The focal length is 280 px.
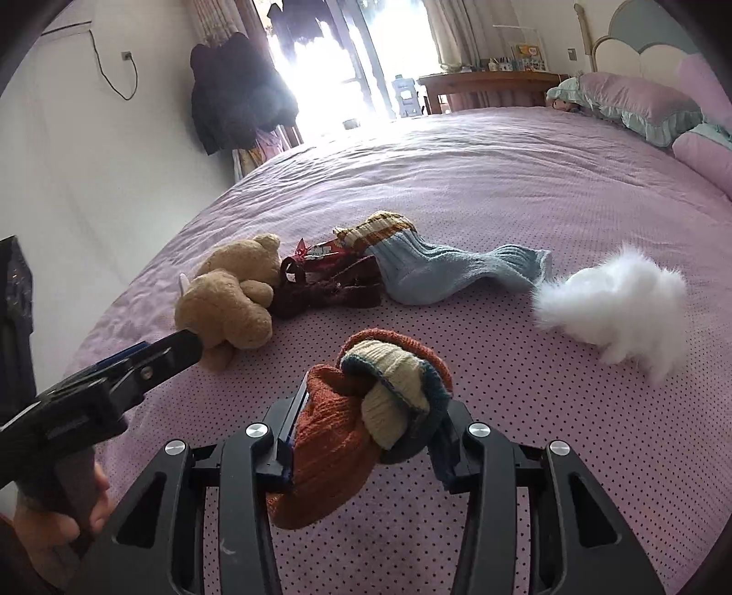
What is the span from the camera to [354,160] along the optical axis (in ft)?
1.868

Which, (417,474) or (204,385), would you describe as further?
(204,385)

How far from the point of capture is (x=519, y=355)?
0.138 m

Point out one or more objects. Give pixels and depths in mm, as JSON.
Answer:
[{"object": "rolled orange sock", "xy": [352, 425], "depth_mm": 81}, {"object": "red wrapper", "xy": [320, 250], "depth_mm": 238}]

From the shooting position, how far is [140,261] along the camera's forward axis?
116.4 centimetres

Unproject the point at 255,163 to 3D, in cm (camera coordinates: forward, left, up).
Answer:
(184.9, 83.3, 111.3)

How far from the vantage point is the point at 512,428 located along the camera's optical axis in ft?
0.365

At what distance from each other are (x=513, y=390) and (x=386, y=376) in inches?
3.36

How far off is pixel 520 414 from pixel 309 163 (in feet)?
2.604

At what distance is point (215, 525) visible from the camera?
0.337ft

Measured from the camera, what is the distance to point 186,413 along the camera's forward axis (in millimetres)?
172

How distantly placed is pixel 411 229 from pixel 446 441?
0.183 m

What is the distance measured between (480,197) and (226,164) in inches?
87.25

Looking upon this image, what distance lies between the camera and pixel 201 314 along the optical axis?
0.526ft

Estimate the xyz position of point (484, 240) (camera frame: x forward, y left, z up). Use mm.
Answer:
(223, -104, 59)

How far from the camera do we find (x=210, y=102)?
4.344 ft

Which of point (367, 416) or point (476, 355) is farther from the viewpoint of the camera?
point (476, 355)

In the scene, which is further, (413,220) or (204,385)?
(413,220)
